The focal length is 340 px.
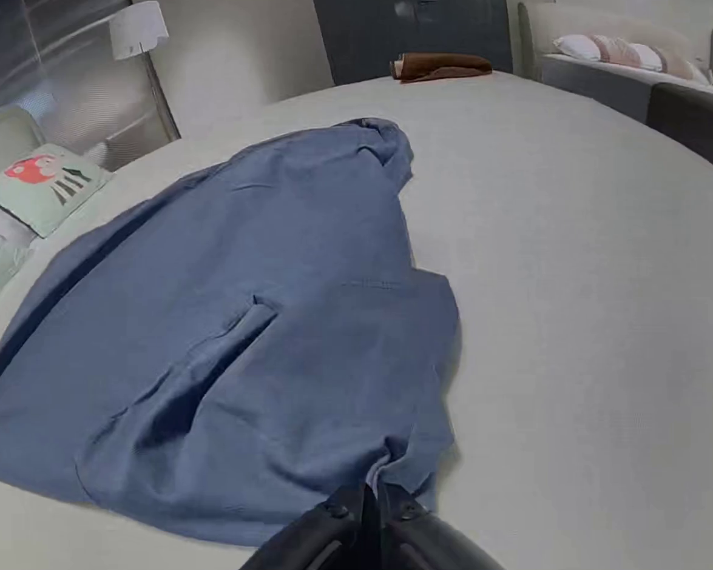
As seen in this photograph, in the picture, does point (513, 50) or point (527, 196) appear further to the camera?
point (513, 50)

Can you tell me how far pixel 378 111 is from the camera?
60.1 centimetres

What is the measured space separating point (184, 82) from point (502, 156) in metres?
2.985

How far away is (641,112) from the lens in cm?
118.7

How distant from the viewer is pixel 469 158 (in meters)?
0.333

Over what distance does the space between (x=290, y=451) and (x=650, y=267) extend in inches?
9.09

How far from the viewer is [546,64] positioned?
203.3 cm

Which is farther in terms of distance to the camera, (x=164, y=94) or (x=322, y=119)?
(x=164, y=94)

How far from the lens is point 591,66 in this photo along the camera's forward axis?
1.503 metres

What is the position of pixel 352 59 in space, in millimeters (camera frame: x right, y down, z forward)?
(-61, -1788, 2391)

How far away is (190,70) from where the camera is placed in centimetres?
229.3

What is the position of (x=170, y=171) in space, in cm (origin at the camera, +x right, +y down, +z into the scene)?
(-41.6, -26.7, 69.2)

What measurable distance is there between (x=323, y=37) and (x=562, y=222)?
281.9 cm

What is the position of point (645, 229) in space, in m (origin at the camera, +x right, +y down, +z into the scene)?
(0.211, -0.050, 0.196)

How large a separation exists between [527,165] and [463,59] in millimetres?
786

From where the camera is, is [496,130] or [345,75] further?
[345,75]

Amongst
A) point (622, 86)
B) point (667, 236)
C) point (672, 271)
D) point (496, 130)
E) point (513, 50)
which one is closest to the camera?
point (672, 271)

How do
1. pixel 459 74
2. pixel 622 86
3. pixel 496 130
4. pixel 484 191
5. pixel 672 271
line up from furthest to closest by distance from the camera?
pixel 622 86 > pixel 459 74 > pixel 496 130 > pixel 484 191 > pixel 672 271

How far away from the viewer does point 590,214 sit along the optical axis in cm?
21.9

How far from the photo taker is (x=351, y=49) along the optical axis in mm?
2341

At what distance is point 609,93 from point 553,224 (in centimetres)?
202.9

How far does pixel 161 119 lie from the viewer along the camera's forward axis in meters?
2.352

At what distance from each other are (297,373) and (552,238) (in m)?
0.181
